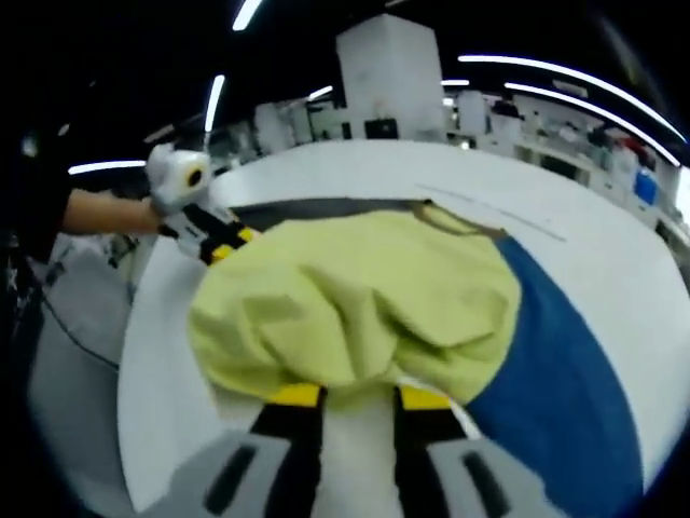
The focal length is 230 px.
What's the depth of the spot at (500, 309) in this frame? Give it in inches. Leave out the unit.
5.4
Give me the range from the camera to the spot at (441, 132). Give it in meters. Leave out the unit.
1.987
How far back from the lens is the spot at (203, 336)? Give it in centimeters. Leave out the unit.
12.2
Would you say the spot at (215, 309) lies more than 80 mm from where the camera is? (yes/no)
Yes.
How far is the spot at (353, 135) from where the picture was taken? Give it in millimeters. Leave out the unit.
2826
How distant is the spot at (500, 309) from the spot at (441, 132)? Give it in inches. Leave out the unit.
104.0
